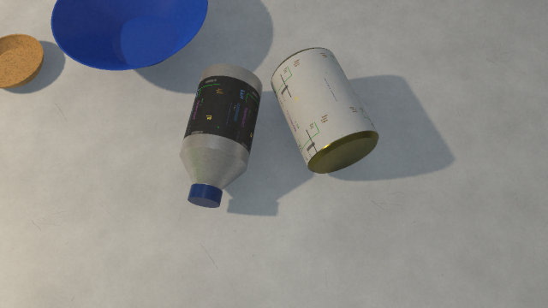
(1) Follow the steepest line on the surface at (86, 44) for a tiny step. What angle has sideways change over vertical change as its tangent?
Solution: 41 deg.
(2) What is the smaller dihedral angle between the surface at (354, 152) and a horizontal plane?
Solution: 90 deg.
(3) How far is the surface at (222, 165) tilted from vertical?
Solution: 42 deg.
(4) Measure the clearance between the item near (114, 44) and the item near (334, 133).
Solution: 9.5 cm.
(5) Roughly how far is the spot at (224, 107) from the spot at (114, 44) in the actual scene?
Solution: 20.9 cm.
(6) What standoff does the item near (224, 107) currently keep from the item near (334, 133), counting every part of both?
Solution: 1.0 cm.
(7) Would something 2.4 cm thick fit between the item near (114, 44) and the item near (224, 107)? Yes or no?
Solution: Yes.
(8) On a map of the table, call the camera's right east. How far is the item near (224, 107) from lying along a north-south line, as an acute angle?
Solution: 9 deg.
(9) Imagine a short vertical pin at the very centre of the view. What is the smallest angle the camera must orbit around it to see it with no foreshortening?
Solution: 65 deg.
